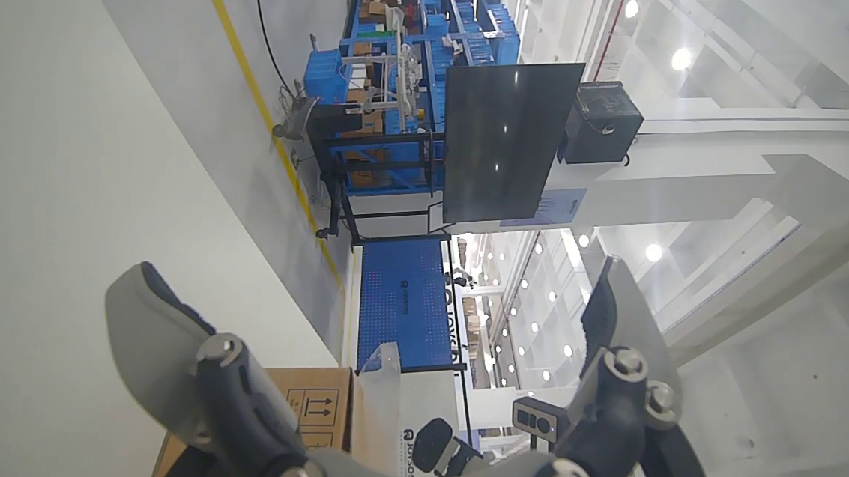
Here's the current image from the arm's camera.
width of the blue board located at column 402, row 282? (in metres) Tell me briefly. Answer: Somewhere near 0.86 m.
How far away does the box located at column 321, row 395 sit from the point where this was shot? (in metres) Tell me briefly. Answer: The depth is 0.31 m.
